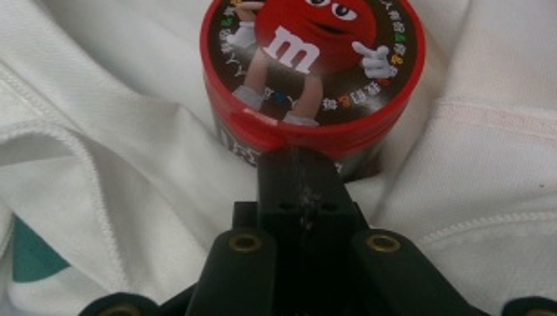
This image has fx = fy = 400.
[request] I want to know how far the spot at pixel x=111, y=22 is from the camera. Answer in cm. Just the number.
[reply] 20.6
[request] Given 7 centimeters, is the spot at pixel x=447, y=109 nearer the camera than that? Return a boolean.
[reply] False
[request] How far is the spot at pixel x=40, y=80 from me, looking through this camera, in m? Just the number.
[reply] 0.113
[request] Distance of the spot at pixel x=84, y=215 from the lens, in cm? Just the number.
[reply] 11.4
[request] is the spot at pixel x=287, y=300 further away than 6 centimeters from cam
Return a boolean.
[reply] True
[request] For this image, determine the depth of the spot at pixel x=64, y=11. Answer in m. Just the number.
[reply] 0.207
